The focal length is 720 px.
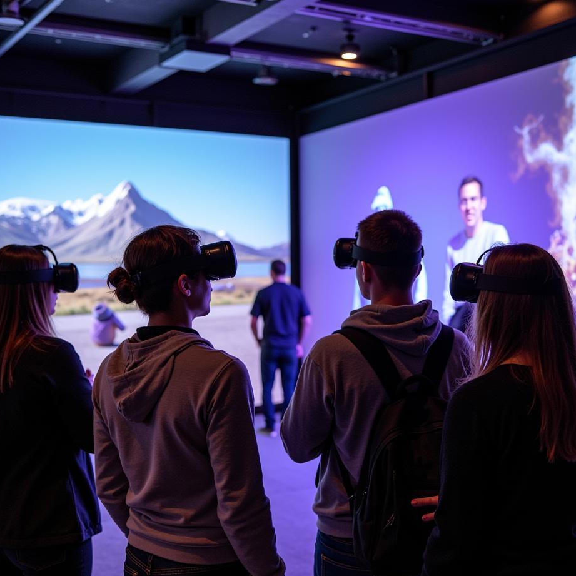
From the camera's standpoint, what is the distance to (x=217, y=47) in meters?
5.42

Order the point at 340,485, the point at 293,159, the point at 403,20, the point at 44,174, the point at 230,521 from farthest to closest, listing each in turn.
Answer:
the point at 293,159
the point at 44,174
the point at 403,20
the point at 340,485
the point at 230,521

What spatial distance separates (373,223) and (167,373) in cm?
68

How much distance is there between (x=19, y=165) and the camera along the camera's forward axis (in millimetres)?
6465

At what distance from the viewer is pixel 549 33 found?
500 centimetres

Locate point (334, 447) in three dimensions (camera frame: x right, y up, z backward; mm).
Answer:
(118, -400, -1809)

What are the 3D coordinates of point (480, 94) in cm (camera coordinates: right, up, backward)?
(147, 148, -552)

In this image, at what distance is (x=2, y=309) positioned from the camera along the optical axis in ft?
6.26

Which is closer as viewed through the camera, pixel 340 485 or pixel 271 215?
pixel 340 485

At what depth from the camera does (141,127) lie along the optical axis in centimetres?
699

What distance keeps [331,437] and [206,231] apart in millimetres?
5681

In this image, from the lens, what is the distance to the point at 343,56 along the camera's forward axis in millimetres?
5649

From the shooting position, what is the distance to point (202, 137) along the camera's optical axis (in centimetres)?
728

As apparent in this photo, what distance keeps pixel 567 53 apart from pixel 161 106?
12.5ft

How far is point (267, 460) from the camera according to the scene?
18.3 feet

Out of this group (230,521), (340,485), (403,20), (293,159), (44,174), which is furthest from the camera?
(293,159)

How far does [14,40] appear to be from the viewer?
17.0 ft

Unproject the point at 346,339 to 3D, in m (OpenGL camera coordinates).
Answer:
(0.14, -0.13, -1.74)

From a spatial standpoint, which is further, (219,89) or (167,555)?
(219,89)

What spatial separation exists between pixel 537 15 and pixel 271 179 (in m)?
3.36

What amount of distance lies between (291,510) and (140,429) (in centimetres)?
305

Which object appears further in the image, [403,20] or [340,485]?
[403,20]

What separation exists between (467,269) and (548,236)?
358 centimetres
